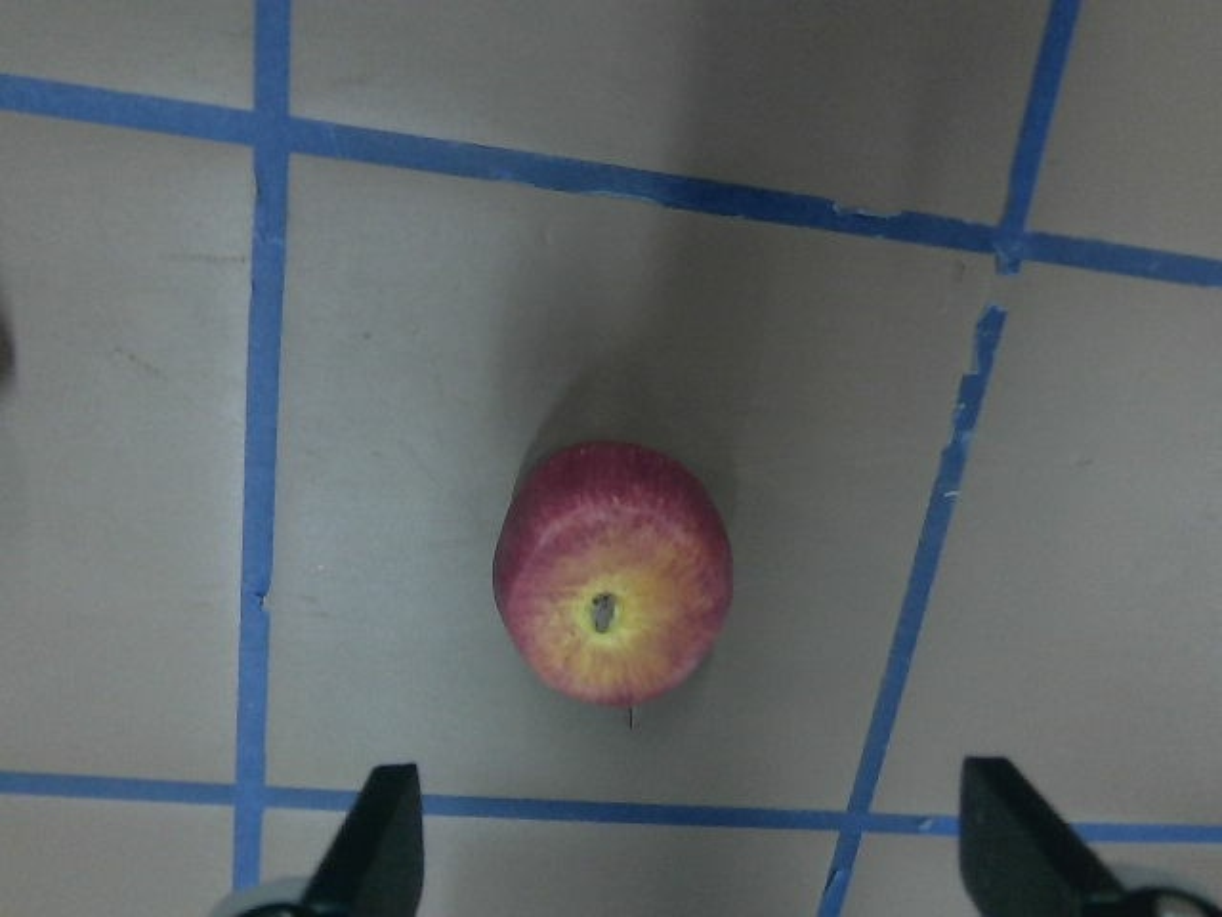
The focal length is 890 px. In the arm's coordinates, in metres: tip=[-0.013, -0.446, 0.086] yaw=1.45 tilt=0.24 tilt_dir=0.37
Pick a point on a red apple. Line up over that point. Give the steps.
Red apple: at (613, 549)
Going straight down, the gripper lands at: (622, 559)
Error right in the picture ≈ -0.002 m
Error up in the picture ≈ 0.004 m
Picture right, in the arm's axes = (cos(yaw), sin(yaw)) = (cos(1.45), sin(1.45)) = (0.121, 0.993)
Picture up, in the arm's axes = (-sin(yaw), cos(yaw)) = (-0.993, 0.121)
Move = error right × picture right + error up × picture up = -0.002 × (0.121, 0.993) + 0.004 × (-0.993, 0.121) = (-0.004, -0.002) m
Target = tip + move = (-0.013, -0.446) + (-0.004, -0.002) = (-0.017, -0.448) m
Distance to move = √((-0.004)² + (-0.002)²) = 0.004 m
Already lined up (within 0.02 m)? 0.004 < 0.02, so yes
